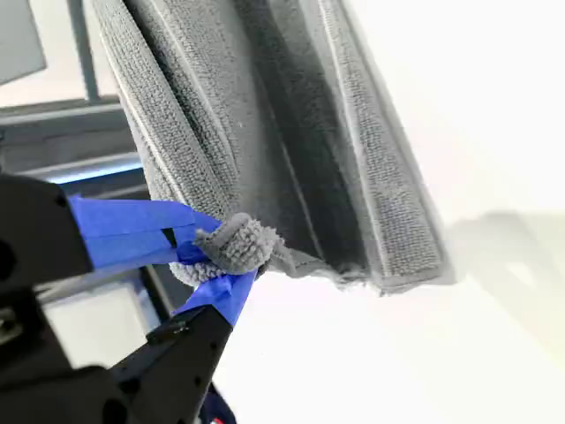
distance camera to point (x=500, y=13): 0.135m
